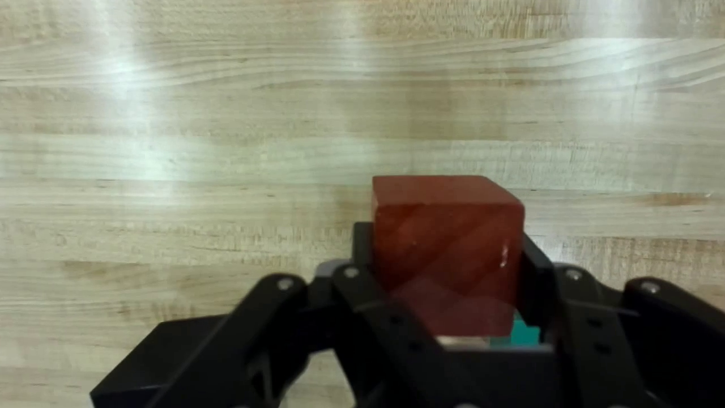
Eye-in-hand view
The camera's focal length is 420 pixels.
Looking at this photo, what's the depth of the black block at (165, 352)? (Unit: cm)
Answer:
22.5 centimetres
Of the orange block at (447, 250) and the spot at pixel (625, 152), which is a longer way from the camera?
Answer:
The spot at pixel (625, 152)
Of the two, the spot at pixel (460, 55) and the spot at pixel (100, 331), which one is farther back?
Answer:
The spot at pixel (100, 331)
